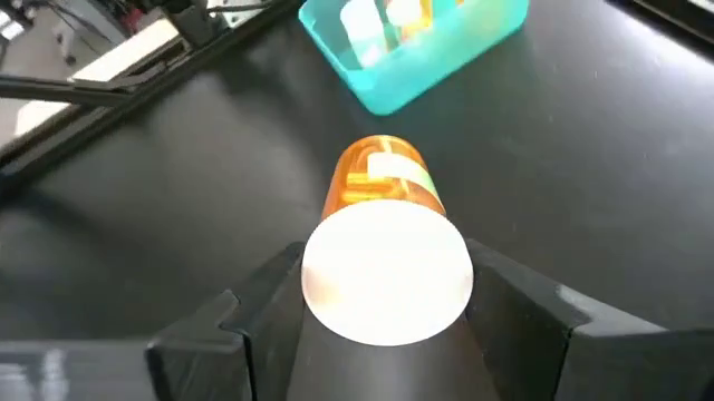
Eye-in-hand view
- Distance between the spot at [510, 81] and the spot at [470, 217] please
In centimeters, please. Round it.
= 13
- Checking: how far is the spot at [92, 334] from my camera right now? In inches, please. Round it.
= 13
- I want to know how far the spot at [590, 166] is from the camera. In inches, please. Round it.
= 10
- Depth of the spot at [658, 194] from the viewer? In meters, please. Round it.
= 0.23
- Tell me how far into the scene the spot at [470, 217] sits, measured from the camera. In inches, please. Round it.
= 10
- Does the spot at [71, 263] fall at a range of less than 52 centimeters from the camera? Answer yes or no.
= Yes
